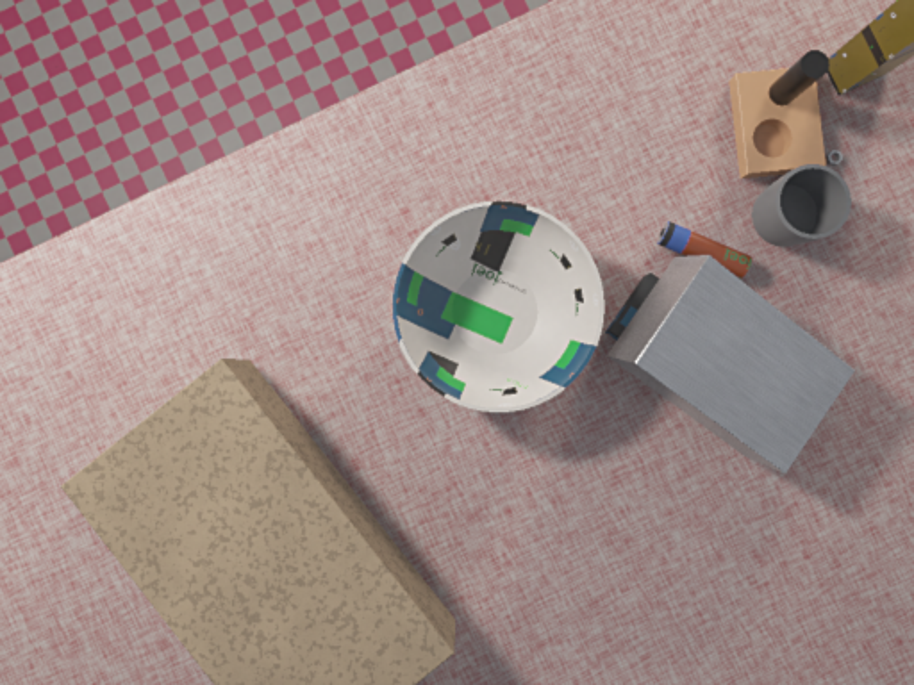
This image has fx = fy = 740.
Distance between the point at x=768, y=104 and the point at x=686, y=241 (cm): 11.7
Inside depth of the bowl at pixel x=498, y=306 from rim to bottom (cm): 4.7
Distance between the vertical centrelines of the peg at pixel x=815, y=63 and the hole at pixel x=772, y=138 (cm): 3.4
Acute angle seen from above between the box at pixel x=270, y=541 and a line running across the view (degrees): 51
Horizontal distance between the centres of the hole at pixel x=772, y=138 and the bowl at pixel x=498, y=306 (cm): 23.5
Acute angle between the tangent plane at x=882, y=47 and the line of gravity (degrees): 0
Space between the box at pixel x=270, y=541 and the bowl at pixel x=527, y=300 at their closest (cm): 9.1
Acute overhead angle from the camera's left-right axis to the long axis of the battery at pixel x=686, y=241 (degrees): 23
